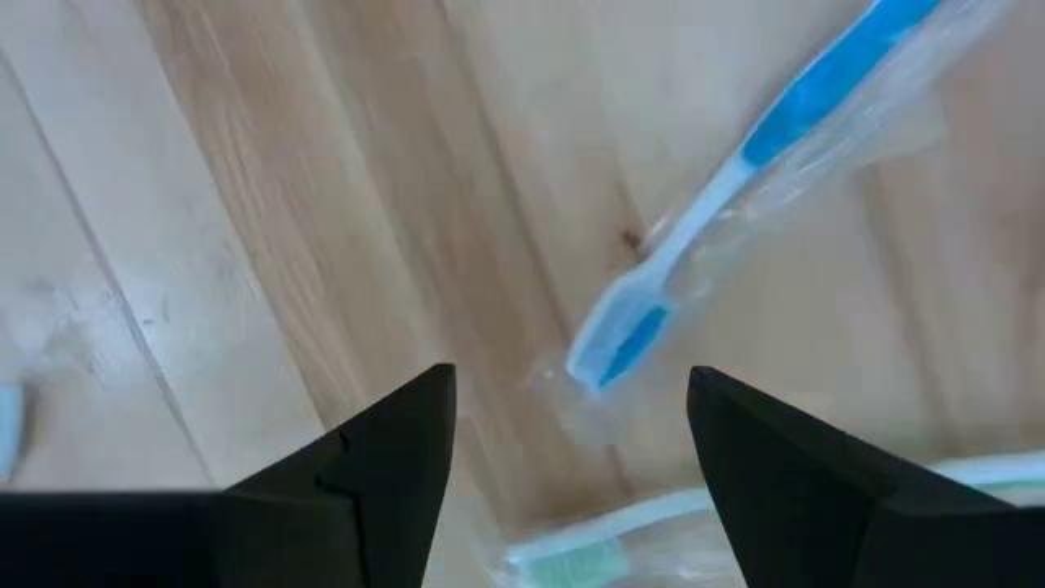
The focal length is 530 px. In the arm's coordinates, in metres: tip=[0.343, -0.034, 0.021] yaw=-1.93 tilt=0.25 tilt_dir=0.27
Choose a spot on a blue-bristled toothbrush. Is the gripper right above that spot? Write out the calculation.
Blue-bristled toothbrush: at (629, 317)
Where the gripper would land: (578, 356)
Gap right in the picture: about 0.011 m
Gap up in the picture: about 0.010 m
Picture right, in the arm's axes = (cos(yaw), sin(yaw)) = (cos(-1.93), sin(-1.93)) = (-0.352, -0.936)
Picture up, in the arm's axes = (-sin(yaw), cos(yaw)) = (0.936, -0.352)
Move = gap right * picture right + gap up * picture up = 0.011 * (-0.352, -0.936) + 0.010 * (0.936, -0.352) = (0.005, -0.014) m
Goal = tip + move = (0.343, -0.034) + (0.005, -0.014) = (0.348, -0.048) m
Distance to move = sqrt(0.005^2 + (-0.014)^2) = 0.015 m
Lined up (within 0.02 m)? 0.015 < 0.02, so yes
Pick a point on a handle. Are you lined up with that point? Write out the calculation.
Handle: at (825, 84)
Where the gripper would land: (578, 356)
Gap right in the picture: about 0.051 m
Gap up in the picture: about 0.063 m
Picture right, in the arm's axes = (cos(yaw), sin(yaw)) = (cos(-1.93), sin(-1.93)) = (-0.352, -0.936)
Picture up, in the arm's axes = (-sin(yaw), cos(yaw)) = (0.936, -0.352)
Move = gap right * picture right + gap up * picture up = 0.051 * (-0.352, -0.936) + 0.063 * (0.936, -0.352) = (0.041, -0.070) m
Goal = tip + move = (0.343, -0.034) + (0.041, -0.070) = (0.384, -0.104) m
Distance to move = sqrt(0.041^2 + (-0.070)^2) = 0.081 m
Lined up (within 0.02 m)? 0.081 >= 0.02, so no
